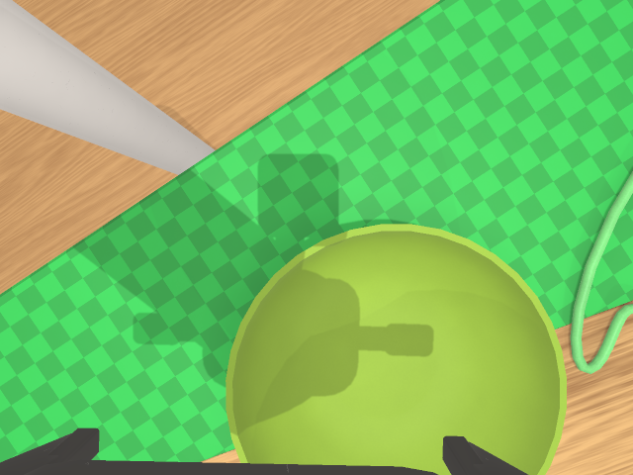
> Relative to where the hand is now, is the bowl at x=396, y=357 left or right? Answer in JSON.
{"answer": "right"}
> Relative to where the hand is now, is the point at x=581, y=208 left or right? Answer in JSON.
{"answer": "right"}
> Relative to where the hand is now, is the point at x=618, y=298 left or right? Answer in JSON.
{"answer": "right"}
